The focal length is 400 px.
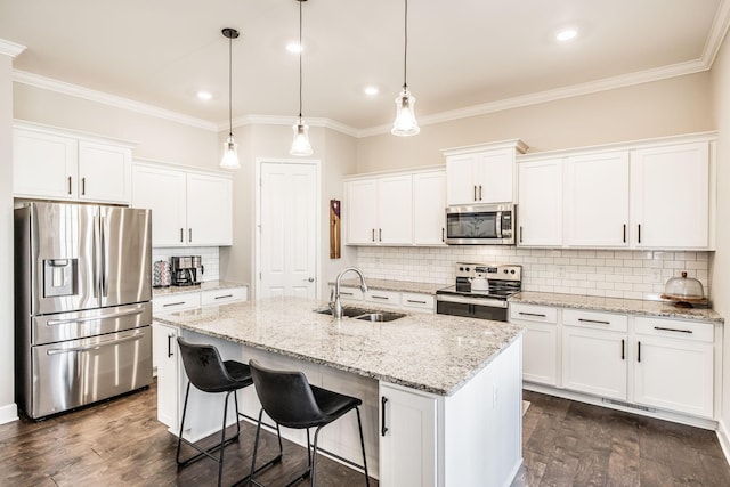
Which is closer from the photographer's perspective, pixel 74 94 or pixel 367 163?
pixel 74 94

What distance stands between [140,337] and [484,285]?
11.1 feet

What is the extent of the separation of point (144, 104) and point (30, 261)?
219 cm

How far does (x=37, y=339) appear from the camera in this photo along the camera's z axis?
3.13 m

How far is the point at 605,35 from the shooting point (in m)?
2.95

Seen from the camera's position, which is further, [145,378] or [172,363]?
[145,378]

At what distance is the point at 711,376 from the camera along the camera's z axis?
2904mm

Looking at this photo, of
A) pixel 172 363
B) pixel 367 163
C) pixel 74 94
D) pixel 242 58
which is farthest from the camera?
pixel 367 163

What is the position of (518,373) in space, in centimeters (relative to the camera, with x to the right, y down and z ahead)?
(91, 77, 238)

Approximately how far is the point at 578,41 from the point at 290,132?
3.18 meters

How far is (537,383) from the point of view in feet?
12.1

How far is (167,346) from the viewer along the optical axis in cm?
285

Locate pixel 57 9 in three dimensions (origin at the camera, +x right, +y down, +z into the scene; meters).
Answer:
(-2.03, -1.54, 2.63)

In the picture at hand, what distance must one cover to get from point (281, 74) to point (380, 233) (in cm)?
217

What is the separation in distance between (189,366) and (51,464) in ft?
3.94

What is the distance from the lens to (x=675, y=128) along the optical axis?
11.6 feet

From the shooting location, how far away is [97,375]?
11.2ft

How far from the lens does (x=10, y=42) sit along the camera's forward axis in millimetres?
3035

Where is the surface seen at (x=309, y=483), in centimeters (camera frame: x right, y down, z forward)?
(-33, 141, 235)

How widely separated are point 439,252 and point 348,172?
65.4 inches

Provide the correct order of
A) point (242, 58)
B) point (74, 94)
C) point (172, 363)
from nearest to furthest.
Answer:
point (172, 363) < point (242, 58) < point (74, 94)

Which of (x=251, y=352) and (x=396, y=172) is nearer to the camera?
(x=251, y=352)

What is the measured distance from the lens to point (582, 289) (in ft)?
12.8
